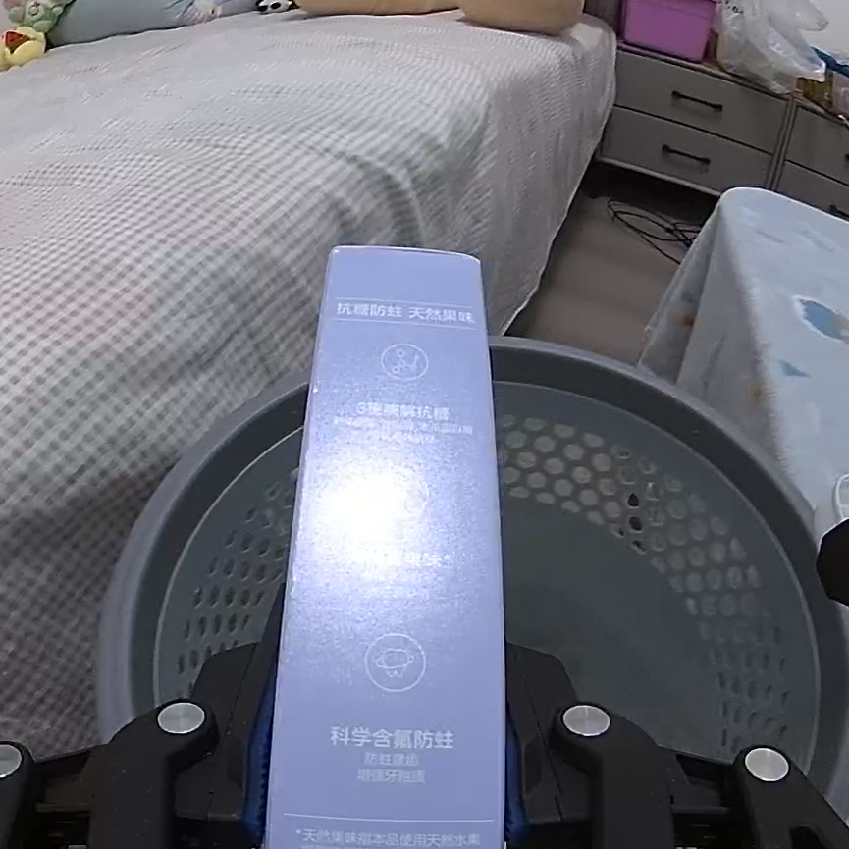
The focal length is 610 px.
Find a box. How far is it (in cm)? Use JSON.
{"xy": [386, 752], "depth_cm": 7.3}
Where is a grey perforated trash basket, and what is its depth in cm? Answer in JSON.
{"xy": [659, 553], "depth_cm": 27.5}
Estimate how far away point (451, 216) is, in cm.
47.0
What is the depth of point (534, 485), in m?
0.302
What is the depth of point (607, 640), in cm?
32.3
